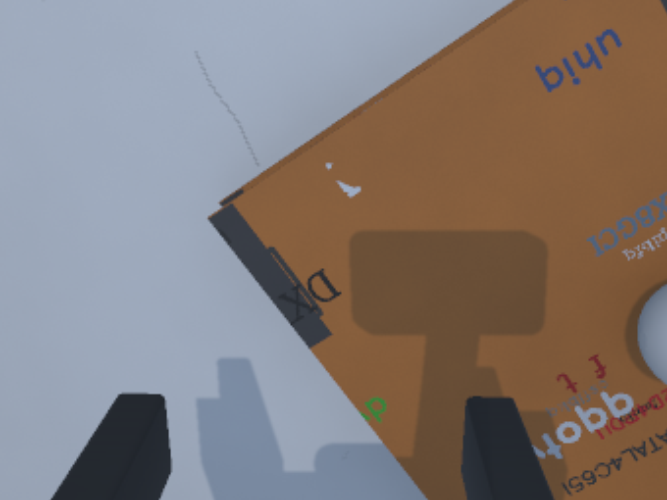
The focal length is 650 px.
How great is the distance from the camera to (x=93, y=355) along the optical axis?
209 millimetres

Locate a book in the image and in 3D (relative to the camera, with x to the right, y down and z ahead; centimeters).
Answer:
[558,257], at (6.2, 0.2, 17.5)

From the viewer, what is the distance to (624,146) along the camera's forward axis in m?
0.164

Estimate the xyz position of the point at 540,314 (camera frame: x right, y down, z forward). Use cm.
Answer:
(5.8, 1.8, 18.1)

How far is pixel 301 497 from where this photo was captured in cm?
22.5

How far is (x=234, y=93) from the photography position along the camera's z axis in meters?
0.179

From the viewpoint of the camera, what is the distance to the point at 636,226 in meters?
0.172

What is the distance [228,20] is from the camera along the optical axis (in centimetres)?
17.3

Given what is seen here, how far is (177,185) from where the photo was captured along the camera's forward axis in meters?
0.189

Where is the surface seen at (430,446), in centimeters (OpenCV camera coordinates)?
(3.0, 5.9, 19.7)

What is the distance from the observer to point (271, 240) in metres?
0.176
